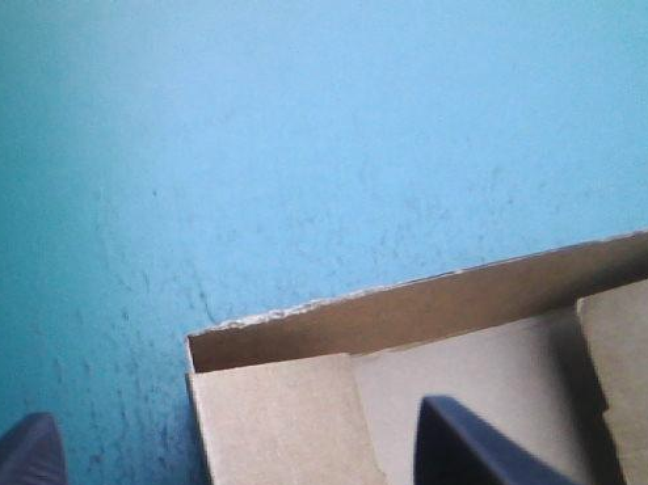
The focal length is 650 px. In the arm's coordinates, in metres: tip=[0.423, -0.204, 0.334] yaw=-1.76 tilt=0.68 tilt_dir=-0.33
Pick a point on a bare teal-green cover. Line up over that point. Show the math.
Bare teal-green cover: pixel (12, 195)
Spot straight below the gripper: (186, 479)
Offset right in the picture ≈ -0.107 m
Offset up in the picture ≈ 0.172 m
Picture right, in the arm's axes = (cos(yaw), sin(yaw)) = (cos(-1.76), sin(-1.76)) = (-0.188, -0.982)
Picture up, in the arm's axes = (-sin(yaw), cos(yaw)) = (0.982, -0.188)
Move = offset right × picture right + offset up × picture up = -0.107 × (-0.188, -0.982) + 0.172 × (0.982, -0.188) = (0.189, 0.073) m
Target = tip + move = (0.423, -0.204) + (0.189, 0.073) = (0.612, -0.131) m
Distance to move = √(0.189² + 0.073²) = 0.203 m
Lined up to begin with (within 0.02 m)? 0.203 ≥ 0.02, so no
